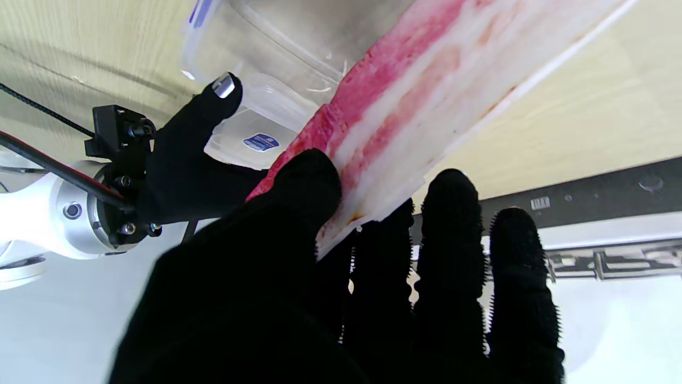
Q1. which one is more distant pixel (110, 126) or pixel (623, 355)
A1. pixel (623, 355)

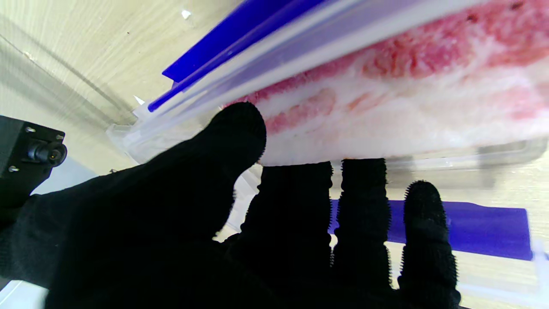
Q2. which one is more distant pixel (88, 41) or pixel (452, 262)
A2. pixel (88, 41)

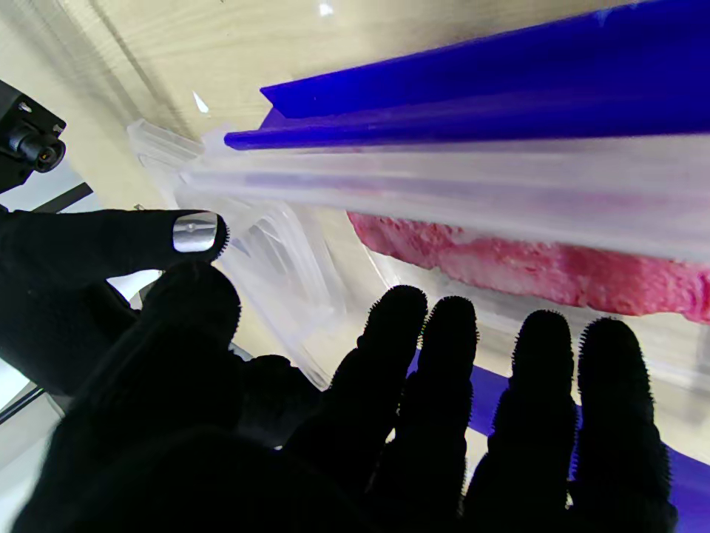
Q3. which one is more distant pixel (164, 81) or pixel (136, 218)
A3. pixel (164, 81)

